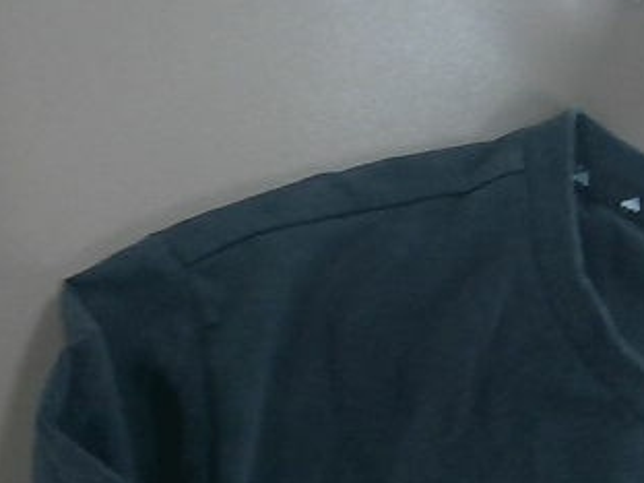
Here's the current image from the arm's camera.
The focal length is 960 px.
depth from camera for the spot at x=521, y=197
Use a full sentence.
Answer: From the viewpoint of this photo, the spot at x=521, y=197 is 311 millimeters away.
depth from camera for the spot at x=159, y=364
Use a full sentence.
Answer: From the viewpoint of this photo, the spot at x=159, y=364 is 273 millimeters away.
depth from camera for the spot at x=285, y=287
Use a full sentence.
Answer: From the viewpoint of this photo, the spot at x=285, y=287 is 286 millimeters away.
depth from camera for the spot at x=67, y=199
Use a full sentence.
Answer: From the viewpoint of this photo, the spot at x=67, y=199 is 285 millimeters away.
